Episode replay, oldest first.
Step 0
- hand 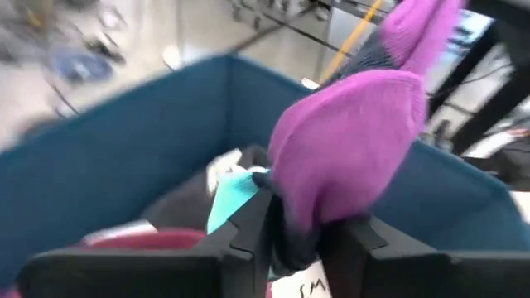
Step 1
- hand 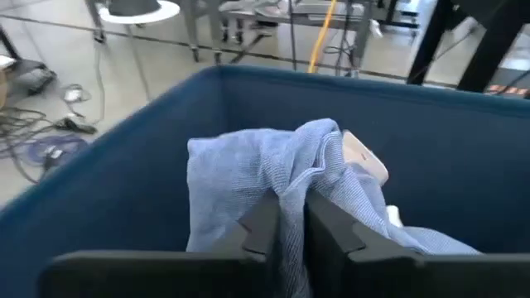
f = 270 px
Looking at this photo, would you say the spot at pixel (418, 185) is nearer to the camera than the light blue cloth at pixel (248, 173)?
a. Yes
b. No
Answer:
b
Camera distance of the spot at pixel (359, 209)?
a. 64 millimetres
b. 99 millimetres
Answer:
b
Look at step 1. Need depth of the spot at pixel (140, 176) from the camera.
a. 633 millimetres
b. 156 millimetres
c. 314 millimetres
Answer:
b
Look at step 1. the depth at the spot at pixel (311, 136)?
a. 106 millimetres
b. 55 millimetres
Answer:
a
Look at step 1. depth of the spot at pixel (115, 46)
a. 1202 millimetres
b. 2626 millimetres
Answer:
b
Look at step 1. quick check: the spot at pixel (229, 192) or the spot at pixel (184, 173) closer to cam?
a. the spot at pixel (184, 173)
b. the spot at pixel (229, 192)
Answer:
b
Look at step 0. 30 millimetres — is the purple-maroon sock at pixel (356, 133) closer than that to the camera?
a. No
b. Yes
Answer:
a
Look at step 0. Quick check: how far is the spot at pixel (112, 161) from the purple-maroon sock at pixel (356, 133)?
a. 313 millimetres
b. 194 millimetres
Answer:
b
